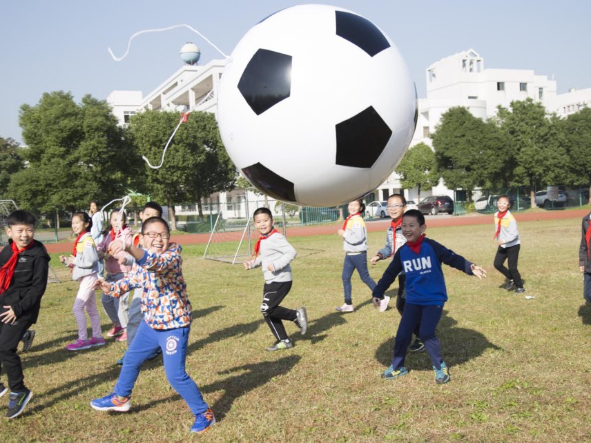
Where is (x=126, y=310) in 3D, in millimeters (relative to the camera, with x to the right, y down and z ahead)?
(-2339, 1226, 7144)

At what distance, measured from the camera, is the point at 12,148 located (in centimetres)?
5751

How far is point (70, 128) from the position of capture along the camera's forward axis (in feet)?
101

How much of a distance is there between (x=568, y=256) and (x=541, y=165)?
29.1m

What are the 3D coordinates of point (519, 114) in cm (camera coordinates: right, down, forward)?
(1775, -851, 4007)

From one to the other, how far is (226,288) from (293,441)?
24.2 feet

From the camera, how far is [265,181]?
134 inches

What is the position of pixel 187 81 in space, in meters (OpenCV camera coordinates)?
(-12.29, -15.93, 58.72)

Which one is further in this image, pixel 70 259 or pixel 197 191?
pixel 197 191

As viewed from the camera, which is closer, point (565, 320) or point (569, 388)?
point (569, 388)

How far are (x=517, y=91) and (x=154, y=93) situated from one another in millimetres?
49794

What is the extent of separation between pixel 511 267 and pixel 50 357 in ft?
23.9

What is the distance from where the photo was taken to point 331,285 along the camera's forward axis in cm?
1087

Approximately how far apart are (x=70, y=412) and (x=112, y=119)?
30885mm

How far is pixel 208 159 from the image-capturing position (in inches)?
1500

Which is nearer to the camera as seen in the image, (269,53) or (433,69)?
(269,53)

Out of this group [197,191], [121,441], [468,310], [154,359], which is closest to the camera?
[121,441]

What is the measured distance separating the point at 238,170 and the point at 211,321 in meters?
4.84

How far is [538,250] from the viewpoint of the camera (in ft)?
48.4

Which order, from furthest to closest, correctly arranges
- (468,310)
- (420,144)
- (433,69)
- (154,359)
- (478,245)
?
(433,69)
(420,144)
(478,245)
(468,310)
(154,359)

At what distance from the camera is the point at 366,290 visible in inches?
393

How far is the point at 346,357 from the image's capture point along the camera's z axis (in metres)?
5.83

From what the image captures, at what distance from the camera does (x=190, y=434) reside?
161 inches
